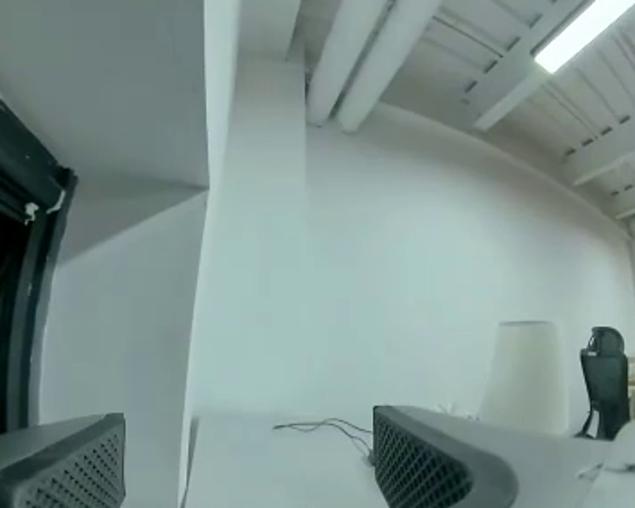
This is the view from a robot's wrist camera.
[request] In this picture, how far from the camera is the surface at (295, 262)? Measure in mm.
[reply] 1136 mm.
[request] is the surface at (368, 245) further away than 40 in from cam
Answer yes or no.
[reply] Yes.
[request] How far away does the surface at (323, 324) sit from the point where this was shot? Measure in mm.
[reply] 1274 mm.
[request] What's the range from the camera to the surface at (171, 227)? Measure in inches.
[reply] 17.2 in.
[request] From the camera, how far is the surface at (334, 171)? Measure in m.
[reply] 1.544 m.
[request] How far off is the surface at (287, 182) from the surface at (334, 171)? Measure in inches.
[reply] 16.7 in.
